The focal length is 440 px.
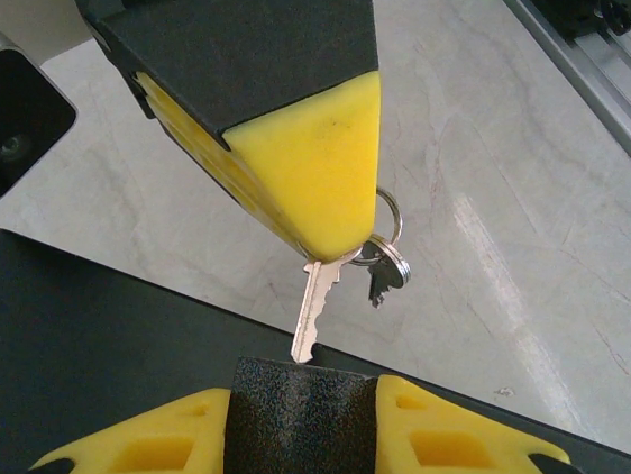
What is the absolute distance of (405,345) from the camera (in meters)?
0.279

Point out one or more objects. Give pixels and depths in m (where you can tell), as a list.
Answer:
- ring (398, 211)
- padlock (300, 427): 0.084 m
- key (312, 307): 0.099 m

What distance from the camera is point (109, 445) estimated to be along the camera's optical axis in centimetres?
6.5

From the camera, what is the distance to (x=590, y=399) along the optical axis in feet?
0.856

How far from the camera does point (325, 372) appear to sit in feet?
0.293

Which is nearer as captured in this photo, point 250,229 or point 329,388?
point 329,388

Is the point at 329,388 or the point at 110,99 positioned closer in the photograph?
the point at 329,388

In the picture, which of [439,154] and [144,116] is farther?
[144,116]

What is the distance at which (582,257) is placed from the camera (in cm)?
30.0

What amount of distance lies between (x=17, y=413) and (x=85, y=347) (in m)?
0.020

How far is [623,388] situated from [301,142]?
0.900ft

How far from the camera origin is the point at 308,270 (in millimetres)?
106

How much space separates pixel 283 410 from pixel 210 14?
0.079 m

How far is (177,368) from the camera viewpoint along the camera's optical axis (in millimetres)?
107

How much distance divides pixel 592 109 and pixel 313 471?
38.5 cm

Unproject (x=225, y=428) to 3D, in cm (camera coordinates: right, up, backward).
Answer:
(-1.6, -3.3, -7.4)

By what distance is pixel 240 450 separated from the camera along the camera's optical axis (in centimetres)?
8.2

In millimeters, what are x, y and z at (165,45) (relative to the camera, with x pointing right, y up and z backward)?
(-29, 37, -85)
